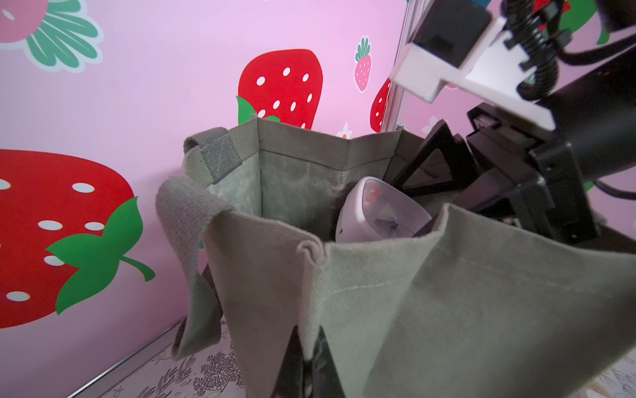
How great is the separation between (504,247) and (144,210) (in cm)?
32.5

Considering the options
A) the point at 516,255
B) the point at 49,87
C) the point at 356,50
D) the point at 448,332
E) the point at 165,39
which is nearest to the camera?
the point at 516,255

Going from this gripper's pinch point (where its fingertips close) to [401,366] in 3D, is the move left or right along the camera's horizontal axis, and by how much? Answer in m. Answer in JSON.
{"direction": "right", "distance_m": 0.055}

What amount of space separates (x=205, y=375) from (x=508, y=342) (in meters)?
0.33

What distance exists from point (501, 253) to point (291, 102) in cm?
34.5

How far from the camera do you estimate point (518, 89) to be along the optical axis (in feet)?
0.40

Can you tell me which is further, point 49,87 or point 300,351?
point 49,87

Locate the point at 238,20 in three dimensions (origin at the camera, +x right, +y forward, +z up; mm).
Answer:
(-84, 261, 203)

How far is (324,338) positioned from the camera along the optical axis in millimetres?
82

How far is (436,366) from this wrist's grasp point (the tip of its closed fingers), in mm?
87

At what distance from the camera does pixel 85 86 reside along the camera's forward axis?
19.1 centimetres

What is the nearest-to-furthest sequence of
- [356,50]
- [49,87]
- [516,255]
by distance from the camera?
[516,255] → [49,87] → [356,50]

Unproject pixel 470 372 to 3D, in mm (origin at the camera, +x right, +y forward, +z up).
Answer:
(88, 122, -86)

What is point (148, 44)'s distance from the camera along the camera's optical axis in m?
0.21

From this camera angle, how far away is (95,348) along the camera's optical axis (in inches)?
10.97

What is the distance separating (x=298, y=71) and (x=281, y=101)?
0.05 meters

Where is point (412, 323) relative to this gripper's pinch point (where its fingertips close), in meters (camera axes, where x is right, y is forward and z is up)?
(0.054, 0.023, -0.008)

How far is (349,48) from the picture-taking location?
1.398 ft

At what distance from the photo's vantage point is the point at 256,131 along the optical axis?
20.7 centimetres

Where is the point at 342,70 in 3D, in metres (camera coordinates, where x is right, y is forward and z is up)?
(0.061, 0.433, 0.246)

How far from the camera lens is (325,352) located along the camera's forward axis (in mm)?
77

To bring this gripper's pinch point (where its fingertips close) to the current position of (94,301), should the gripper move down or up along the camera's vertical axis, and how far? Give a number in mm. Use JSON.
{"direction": "down", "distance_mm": 54}

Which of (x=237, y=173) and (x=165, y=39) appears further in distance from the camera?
(x=165, y=39)

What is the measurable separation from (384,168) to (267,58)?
0.723ft

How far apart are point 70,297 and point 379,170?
35.2 centimetres

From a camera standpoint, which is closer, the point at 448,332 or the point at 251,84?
the point at 448,332

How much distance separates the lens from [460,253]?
0.10m
